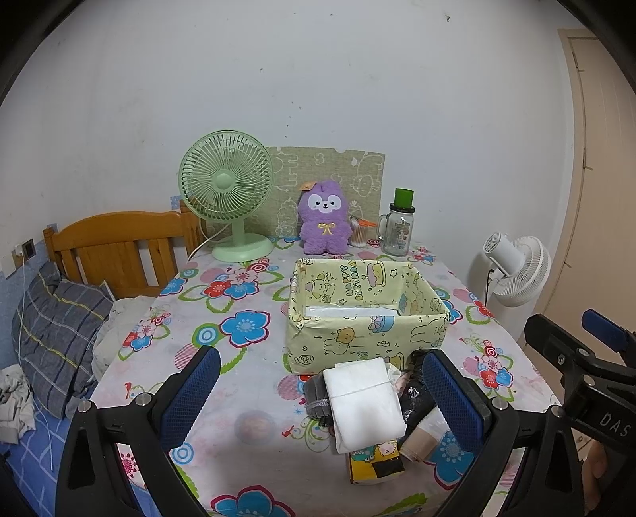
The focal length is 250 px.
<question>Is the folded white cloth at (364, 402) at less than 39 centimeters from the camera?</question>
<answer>Yes.</answer>
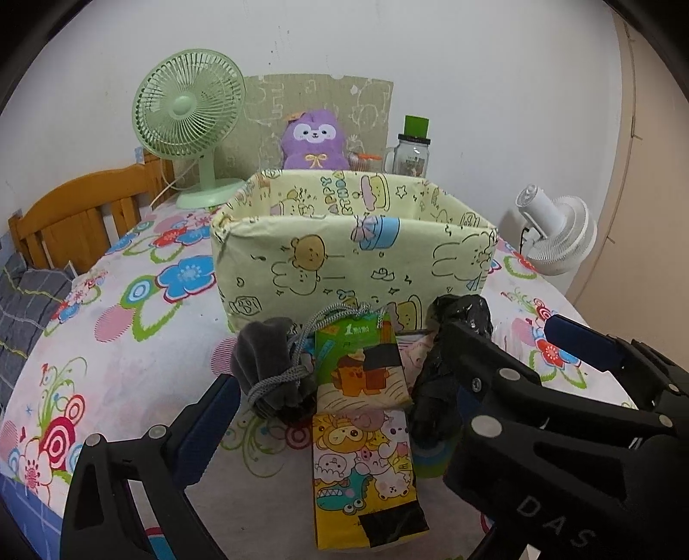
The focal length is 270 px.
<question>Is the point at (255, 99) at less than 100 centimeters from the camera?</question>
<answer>Yes.</answer>
